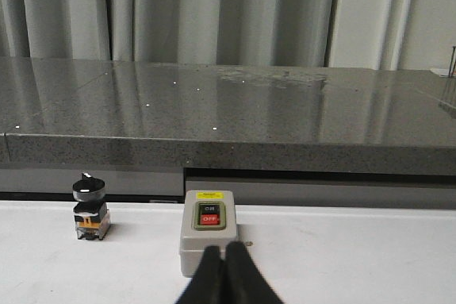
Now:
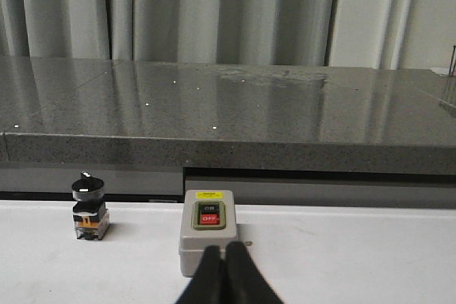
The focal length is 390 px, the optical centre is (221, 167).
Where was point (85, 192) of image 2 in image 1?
[86, 192]
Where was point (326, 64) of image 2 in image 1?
[326, 65]
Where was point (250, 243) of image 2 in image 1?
[251, 243]
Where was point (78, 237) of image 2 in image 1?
[79, 237]
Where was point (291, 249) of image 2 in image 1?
[291, 249]
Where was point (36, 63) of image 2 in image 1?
[36, 63]
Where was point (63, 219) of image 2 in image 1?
[64, 219]
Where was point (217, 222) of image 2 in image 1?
[218, 222]
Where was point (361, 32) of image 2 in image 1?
[361, 33]
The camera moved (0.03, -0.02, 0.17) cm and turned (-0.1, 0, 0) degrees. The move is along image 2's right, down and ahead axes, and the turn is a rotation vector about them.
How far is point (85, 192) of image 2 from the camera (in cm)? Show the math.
In image 1: (86, 192)
Lens distortion: small
With the camera's turn undone = (86, 192) rotated by (0.1, 0, 0) degrees = (86, 191)
Disparity in x = 86 − 85 = 1 px, too small to triangulate
Estimated depth ≈ 42.7 cm
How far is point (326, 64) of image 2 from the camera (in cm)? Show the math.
In image 1: (326, 65)
Lens distortion: small
With the camera's turn undone = (326, 65) rotated by (0.1, 0, 0) degrees = (326, 64)
Disparity in x = 326 − 326 = 0 px, too small to triangulate
Estimated depth ≈ 112.2 cm
